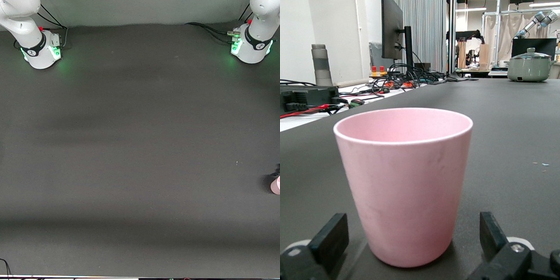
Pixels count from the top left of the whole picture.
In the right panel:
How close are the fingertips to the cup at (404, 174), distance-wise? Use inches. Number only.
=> 3.2
